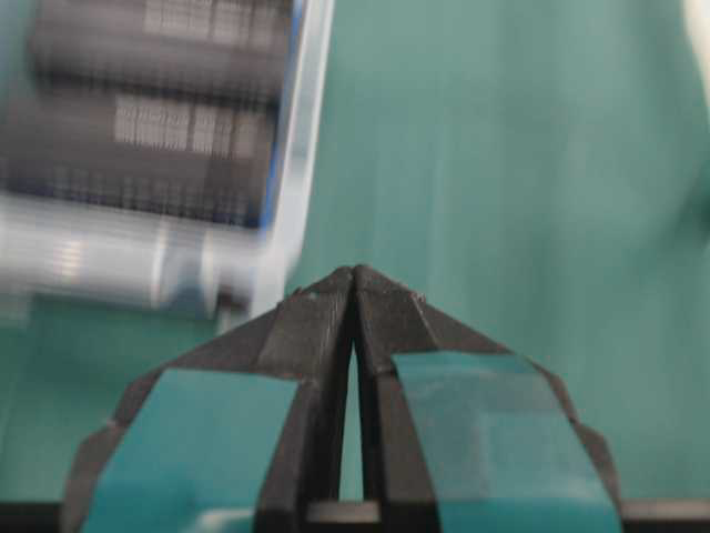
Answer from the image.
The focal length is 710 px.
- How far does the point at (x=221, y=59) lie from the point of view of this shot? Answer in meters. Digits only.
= 0.393
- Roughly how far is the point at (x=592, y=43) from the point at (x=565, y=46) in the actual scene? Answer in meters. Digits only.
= 0.026
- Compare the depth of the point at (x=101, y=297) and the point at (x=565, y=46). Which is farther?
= point at (x=565, y=46)
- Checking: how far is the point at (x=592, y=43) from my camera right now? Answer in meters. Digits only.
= 0.588
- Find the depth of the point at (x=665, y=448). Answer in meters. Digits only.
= 0.470
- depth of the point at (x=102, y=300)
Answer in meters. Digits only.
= 0.442
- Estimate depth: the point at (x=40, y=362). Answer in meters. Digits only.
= 0.425
